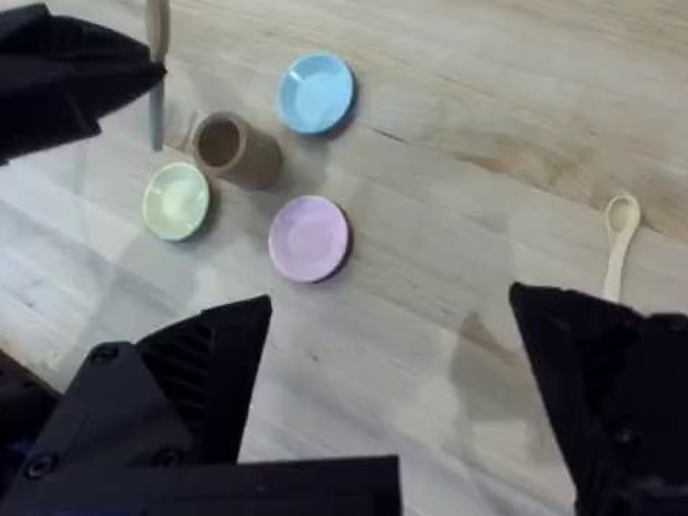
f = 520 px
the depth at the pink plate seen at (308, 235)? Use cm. Approximately 48.4 centimetres
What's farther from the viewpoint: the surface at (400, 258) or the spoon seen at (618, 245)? The surface at (400, 258)
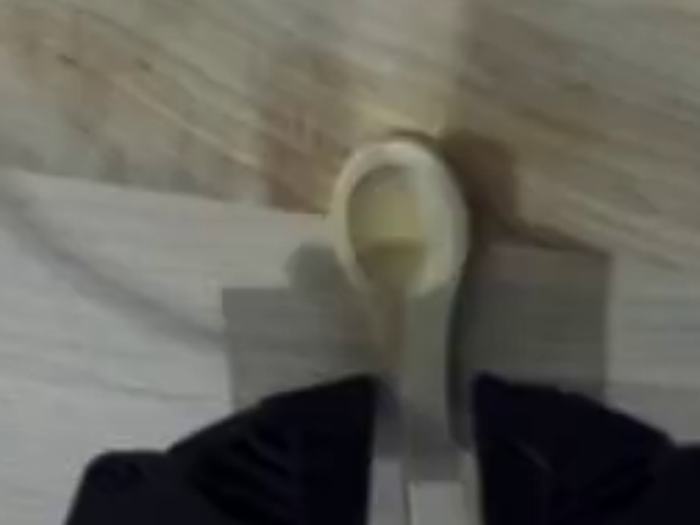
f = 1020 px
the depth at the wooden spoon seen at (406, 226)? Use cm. Approximately 18.6 centimetres
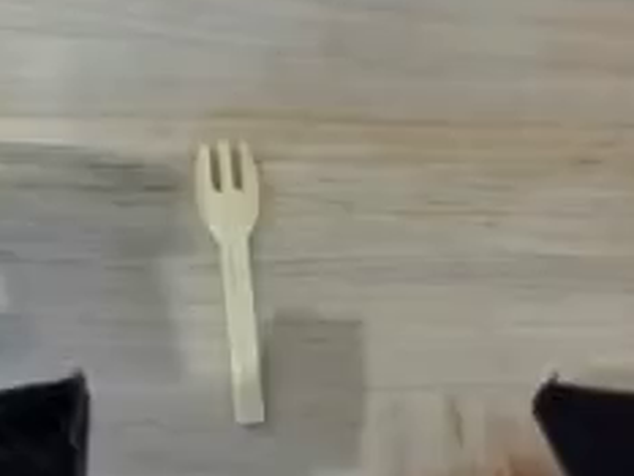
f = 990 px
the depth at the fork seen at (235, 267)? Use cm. Approximately 39.9 centimetres
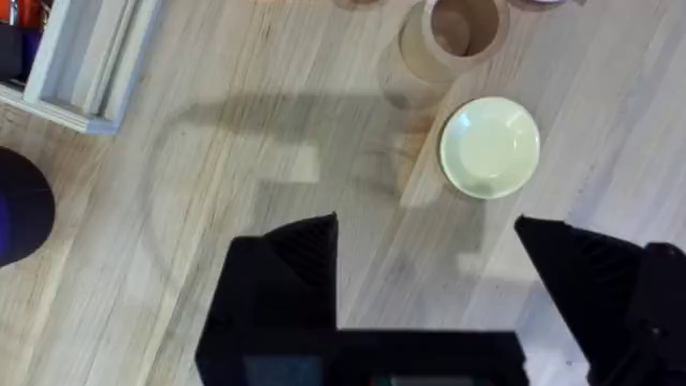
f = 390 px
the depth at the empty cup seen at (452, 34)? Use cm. Approximately 30.1 centimetres
